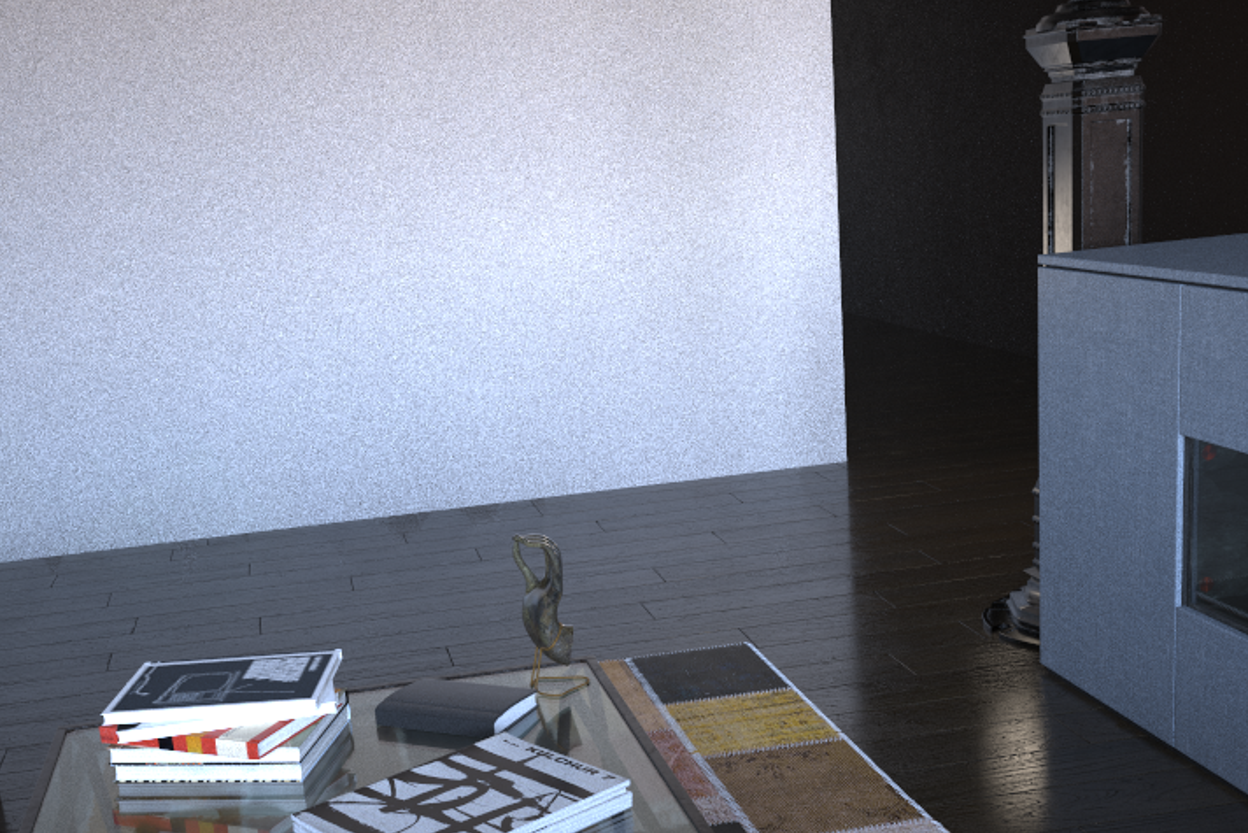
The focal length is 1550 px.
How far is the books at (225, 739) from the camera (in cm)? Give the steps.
Edges: (102, 740), (343, 699)
Physical span ≈ 31.6 cm
Span in the image = √((343 - 102)² + (740 - 699)²) = 244 px
Distance from the camera = focal length · physical span / span in the image = 1550 · 31.6 / 244 = 200.7 cm
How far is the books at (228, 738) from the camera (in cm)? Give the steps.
Edges: (100, 740), (343, 700)
Physical span ≈ 31.2 cm
Span in the image = √((343 - 100)² + (740 - 700)²) = 246 px
Distance from the camera = focal length · physical span / span in the image = 1550 · 31.2 / 246 = 196.6 cm
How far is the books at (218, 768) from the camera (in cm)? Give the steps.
Edges: (114, 771), (348, 724)
Physical span ≈ 30.8 cm
Span in the image = √((348 - 114)² + (771 - 724)²) = 239 px
Distance from the camera = focal length · physical span / span in the image = 1550 · 30.8 / 239 = 199.7 cm
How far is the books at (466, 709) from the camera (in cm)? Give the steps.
Edges: (382, 700), (527, 715)
Physical span ≈ 19.3 cm
Span in the image = √((527 - 382)² + (715 - 700)²) = 146 px
Distance from the camera = focal length · physical span / span in the image = 1550 · 19.3 / 146 = 204.9 cm
